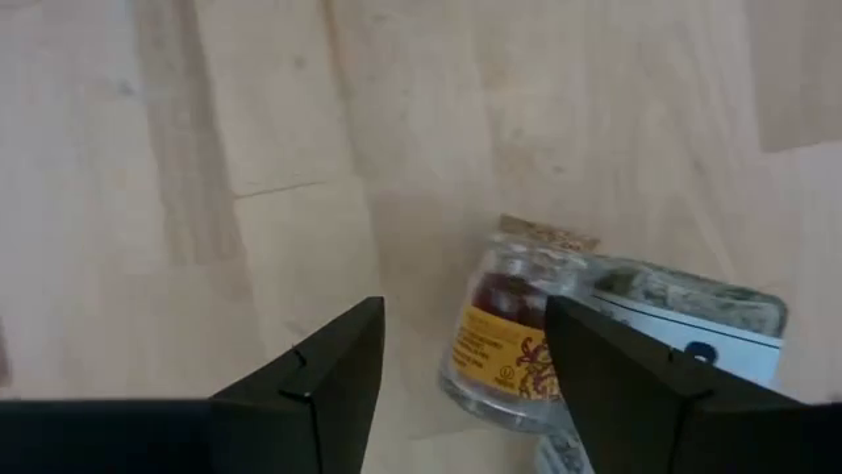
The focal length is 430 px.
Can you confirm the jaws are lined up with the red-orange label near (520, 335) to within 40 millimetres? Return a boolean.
true

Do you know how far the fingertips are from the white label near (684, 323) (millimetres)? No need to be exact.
57 millimetres

